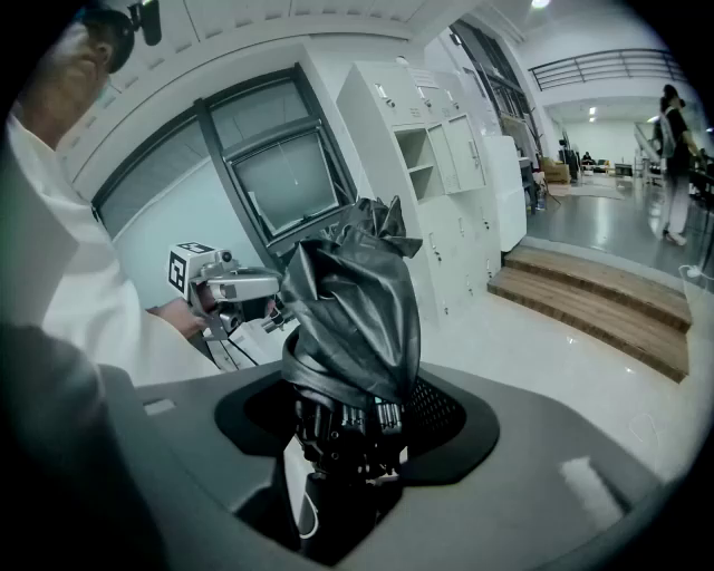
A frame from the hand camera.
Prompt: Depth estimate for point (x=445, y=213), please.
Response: ~941 millimeters

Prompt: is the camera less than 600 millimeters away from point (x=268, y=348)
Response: no

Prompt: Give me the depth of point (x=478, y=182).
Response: ~739 millimeters

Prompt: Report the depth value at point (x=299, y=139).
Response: ~1175 millimeters

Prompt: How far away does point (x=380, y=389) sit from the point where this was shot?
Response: ~80 millimeters

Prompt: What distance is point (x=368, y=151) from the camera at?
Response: ~912 millimeters

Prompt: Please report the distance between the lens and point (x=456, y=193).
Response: ~927 millimeters

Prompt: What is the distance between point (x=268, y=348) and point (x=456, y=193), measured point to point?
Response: ~1578 millimeters

